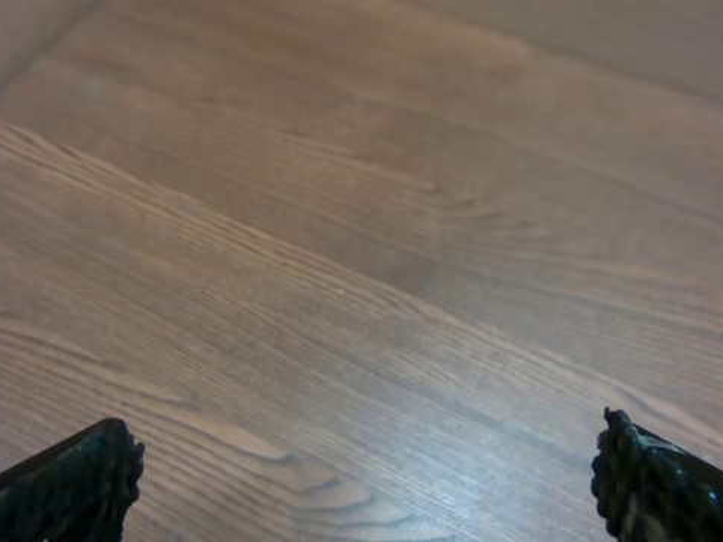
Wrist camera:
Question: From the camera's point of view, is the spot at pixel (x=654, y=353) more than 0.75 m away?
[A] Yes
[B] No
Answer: B

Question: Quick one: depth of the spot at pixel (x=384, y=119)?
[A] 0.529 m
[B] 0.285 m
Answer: A

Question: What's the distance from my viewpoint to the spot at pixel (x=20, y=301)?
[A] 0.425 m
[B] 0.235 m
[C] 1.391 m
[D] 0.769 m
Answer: A

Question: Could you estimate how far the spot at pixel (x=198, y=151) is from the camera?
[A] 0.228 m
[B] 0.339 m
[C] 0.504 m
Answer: C

